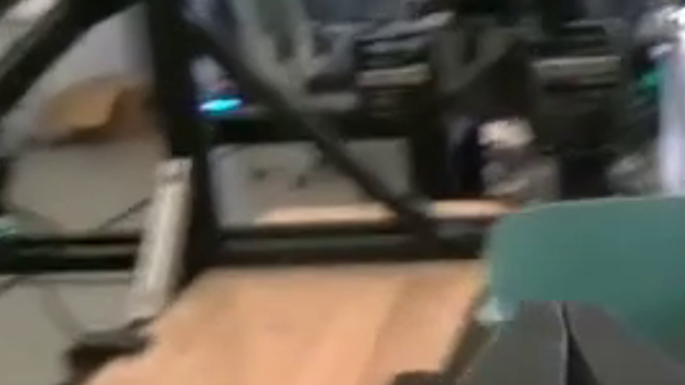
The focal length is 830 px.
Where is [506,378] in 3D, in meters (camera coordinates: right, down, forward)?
(0.016, 0.018, 0.078)

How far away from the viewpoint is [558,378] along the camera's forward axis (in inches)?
3.05

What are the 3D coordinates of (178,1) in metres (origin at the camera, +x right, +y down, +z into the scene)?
(-0.139, -0.167, 0.761)

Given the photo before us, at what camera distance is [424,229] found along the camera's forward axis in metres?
0.788

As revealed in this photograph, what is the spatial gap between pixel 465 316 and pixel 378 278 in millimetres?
123

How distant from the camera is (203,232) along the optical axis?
822 mm

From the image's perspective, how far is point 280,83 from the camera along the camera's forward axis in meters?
0.795

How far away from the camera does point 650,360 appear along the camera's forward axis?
0.080 m

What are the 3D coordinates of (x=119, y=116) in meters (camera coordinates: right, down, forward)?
(-1.225, -0.428, 4.982)

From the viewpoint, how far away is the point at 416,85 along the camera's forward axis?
573 millimetres

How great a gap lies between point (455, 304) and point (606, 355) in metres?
0.605

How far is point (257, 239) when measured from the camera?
847mm

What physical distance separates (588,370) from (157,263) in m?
0.706

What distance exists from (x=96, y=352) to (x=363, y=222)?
11.18 inches

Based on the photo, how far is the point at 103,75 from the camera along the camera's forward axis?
16.439ft

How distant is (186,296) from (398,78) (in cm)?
31.5

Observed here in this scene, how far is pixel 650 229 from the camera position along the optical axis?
0.499 m
